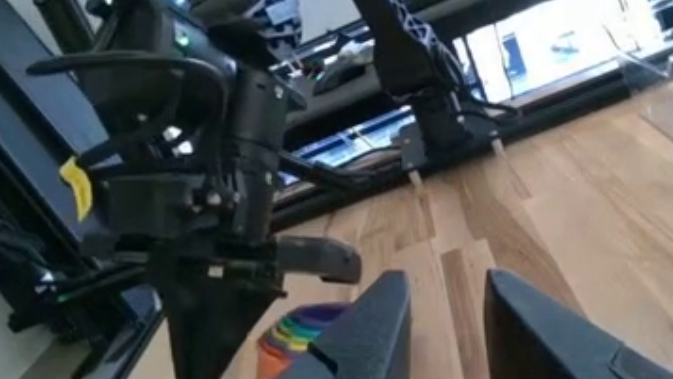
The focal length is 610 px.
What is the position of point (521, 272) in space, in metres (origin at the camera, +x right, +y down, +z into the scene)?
(0.146, 0.065, 0.468)

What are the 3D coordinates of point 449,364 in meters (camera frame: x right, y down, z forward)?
(0.077, 0.118, 0.405)

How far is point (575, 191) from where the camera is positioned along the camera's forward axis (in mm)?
551

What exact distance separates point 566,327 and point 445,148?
691mm

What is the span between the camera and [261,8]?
1.334 feet

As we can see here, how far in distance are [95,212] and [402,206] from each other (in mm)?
401

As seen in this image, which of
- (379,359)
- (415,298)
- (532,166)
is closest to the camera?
(379,359)

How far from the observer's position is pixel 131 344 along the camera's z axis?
26.25 inches

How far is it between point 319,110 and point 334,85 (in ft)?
0.40

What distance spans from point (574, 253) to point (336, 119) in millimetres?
738

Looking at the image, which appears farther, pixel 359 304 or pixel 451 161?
pixel 451 161

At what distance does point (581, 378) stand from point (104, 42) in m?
0.35

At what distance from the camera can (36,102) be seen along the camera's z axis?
2.87m

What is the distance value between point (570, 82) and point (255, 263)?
0.59 m

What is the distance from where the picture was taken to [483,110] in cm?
78.1

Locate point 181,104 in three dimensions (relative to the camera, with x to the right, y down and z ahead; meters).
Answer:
(-0.088, -0.049, 0.363)

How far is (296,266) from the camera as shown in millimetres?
350

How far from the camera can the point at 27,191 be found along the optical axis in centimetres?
271.4

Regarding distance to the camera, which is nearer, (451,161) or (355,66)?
(451,161)

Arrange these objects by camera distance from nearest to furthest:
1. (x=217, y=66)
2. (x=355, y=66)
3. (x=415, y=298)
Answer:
1. (x=217, y=66)
2. (x=415, y=298)
3. (x=355, y=66)

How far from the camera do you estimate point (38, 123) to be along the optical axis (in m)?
2.89

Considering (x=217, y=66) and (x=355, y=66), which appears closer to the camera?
(x=217, y=66)

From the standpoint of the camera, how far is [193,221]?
347mm
